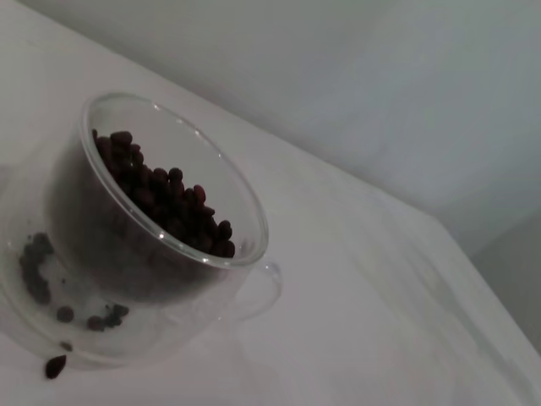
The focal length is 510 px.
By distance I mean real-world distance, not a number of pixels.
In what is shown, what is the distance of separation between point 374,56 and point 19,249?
431 millimetres

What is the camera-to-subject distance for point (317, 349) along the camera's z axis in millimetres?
344

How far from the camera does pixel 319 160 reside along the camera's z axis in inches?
25.04

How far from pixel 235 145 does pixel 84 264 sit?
11.78 inches

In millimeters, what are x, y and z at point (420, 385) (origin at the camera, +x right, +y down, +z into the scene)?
(127, 147, 425)

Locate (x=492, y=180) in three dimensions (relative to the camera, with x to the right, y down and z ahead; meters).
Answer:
(0.377, -0.041, 0.860)

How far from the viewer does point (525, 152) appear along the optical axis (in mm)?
832

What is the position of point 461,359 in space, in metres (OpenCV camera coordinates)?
(0.205, 0.160, 0.542)

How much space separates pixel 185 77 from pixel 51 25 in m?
0.132

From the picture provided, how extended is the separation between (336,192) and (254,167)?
0.165m

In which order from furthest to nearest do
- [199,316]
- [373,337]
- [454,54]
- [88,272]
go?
[454,54]
[373,337]
[199,316]
[88,272]

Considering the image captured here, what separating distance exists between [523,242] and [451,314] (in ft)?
1.581

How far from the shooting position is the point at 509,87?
0.680 meters

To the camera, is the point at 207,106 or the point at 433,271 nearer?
the point at 207,106

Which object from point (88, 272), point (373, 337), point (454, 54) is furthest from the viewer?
point (454, 54)

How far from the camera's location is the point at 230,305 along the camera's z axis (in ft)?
0.998

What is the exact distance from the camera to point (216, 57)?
472 mm

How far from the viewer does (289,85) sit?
1.752 ft

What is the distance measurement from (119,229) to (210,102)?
0.343 meters

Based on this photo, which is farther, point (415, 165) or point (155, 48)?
point (415, 165)

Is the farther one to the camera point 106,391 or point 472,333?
point 472,333

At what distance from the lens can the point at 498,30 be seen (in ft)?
1.925

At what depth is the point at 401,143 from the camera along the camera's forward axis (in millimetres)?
690
